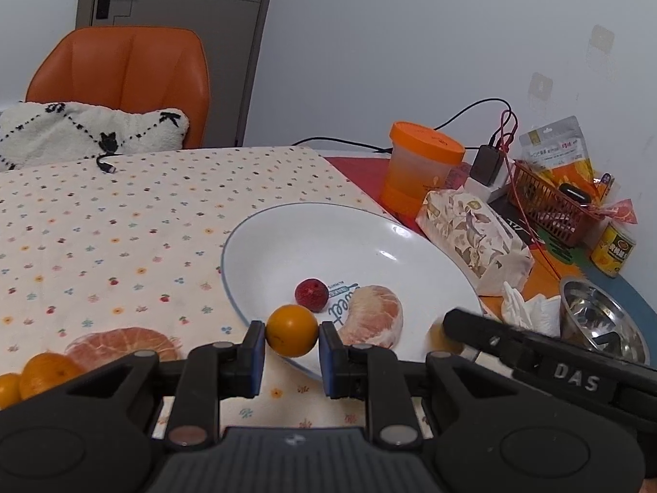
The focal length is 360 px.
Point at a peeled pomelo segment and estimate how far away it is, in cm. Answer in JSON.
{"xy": [376, 315], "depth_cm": 23.9}
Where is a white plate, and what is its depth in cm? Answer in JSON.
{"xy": [346, 231], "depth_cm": 32.2}
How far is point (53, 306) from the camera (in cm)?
20.7
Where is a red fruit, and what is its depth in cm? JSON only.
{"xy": [311, 294], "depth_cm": 24.6}
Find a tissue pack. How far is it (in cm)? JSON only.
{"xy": [476, 231], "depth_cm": 32.3}
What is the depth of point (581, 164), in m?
0.50
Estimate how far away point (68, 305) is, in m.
0.21
